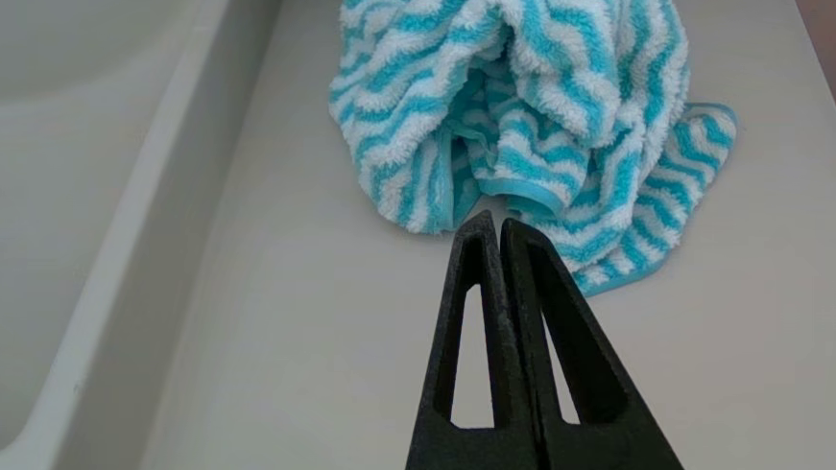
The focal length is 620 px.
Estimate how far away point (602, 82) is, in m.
0.266
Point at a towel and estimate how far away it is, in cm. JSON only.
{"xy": [569, 20], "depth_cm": 25.8}
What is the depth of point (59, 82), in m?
0.429
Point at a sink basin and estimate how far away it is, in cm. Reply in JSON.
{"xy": [54, 39], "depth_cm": 41.0}
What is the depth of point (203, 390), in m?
0.293
